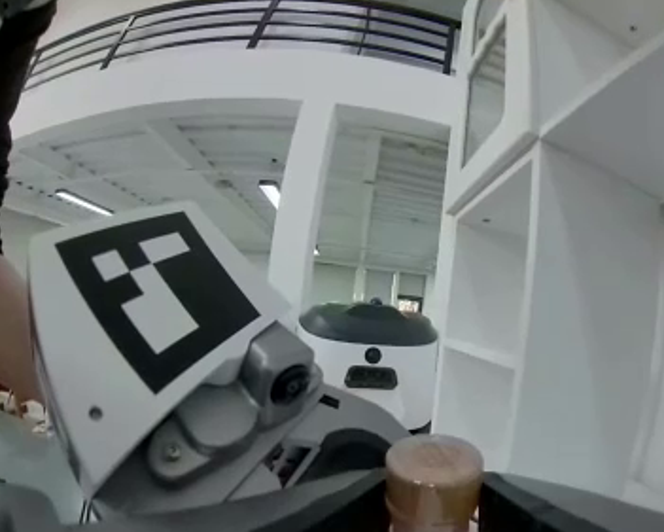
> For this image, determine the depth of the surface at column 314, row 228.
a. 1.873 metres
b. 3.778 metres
a.
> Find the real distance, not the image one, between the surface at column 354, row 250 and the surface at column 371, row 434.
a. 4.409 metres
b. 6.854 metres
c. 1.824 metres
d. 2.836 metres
a.
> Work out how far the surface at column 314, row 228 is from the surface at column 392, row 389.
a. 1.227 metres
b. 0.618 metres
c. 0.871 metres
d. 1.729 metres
a.
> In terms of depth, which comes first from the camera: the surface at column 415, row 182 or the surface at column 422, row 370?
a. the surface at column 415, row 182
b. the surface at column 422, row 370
b.
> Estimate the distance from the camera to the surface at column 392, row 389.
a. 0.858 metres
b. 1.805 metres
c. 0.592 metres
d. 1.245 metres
a.
